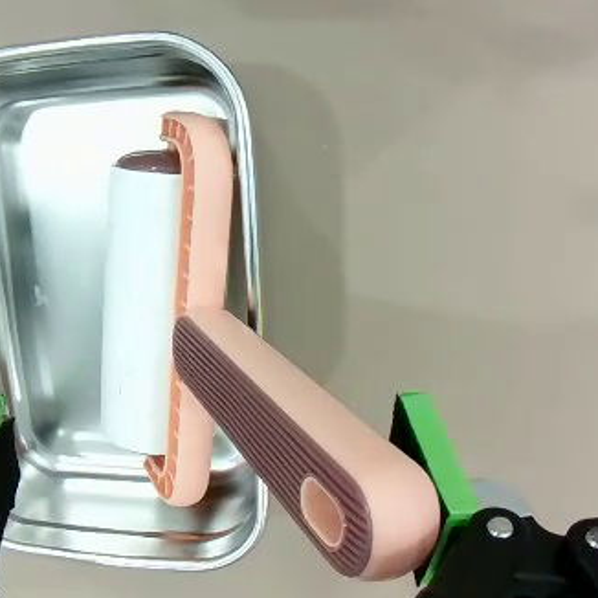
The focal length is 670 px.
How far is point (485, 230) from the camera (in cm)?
23.5
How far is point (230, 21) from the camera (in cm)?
23.9
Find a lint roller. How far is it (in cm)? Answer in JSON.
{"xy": [145, 178], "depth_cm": 20.6}
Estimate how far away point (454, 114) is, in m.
0.230
